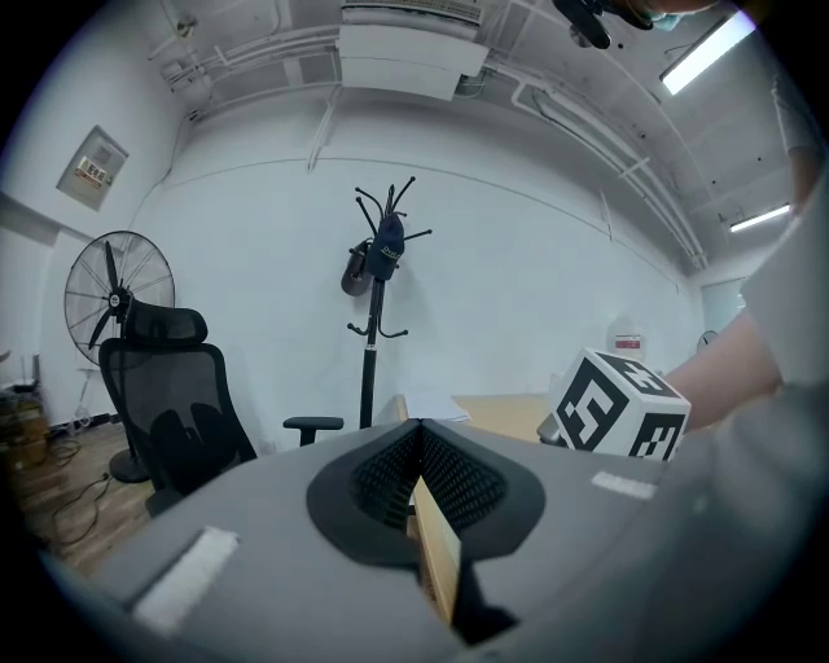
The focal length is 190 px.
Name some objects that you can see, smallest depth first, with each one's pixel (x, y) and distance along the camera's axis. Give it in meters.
- dark blue cap: [387, 246]; 0.680 m
- white paper: [434, 405]; 0.722 m

